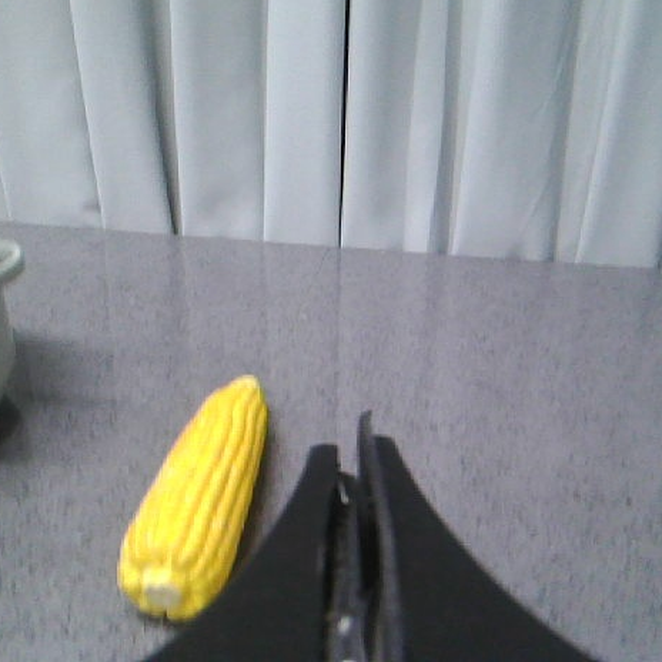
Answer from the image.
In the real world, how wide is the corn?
Around 1.9 inches.

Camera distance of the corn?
Around 12.2 inches.

